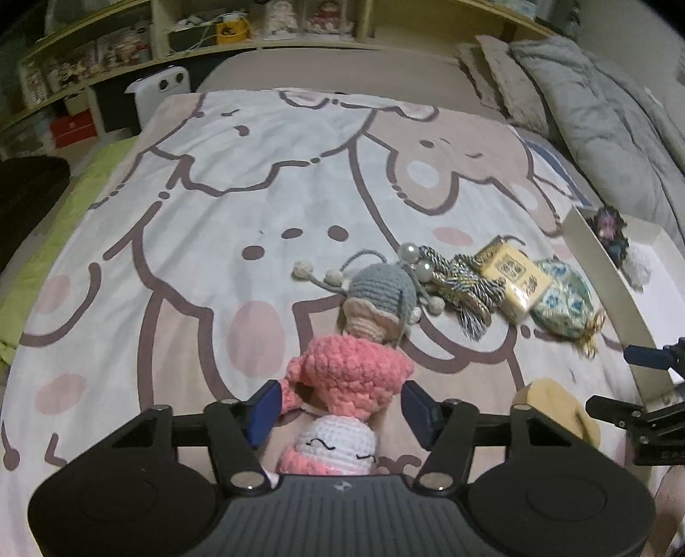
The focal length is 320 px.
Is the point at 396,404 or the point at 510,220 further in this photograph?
the point at 510,220

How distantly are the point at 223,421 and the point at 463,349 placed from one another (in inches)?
8.02

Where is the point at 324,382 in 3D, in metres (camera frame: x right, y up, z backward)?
(-0.009, -0.037, -0.167)

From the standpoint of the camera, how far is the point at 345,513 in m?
0.05

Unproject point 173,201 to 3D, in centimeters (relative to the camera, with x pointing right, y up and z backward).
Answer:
(-17.8, 11.8, -28.8)

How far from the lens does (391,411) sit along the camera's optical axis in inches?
8.07

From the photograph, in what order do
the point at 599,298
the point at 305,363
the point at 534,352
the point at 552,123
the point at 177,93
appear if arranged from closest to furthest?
1. the point at 305,363
2. the point at 534,352
3. the point at 599,298
4. the point at 552,123
5. the point at 177,93

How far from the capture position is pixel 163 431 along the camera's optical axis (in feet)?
0.25

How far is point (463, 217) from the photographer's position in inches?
13.39

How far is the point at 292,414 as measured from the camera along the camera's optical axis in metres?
0.19

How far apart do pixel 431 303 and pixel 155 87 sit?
100.2cm

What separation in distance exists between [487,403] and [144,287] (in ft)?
0.93

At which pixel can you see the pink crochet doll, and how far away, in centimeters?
(343,377), 16.2 centimeters

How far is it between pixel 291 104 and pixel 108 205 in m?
0.34

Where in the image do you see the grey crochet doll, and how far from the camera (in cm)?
(381, 287), 21.0 cm

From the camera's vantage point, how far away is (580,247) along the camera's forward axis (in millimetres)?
323

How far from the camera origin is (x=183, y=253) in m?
0.25

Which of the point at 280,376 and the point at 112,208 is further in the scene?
the point at 112,208

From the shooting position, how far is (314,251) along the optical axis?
0.911ft

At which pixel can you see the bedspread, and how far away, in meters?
[214,214], 0.286 meters
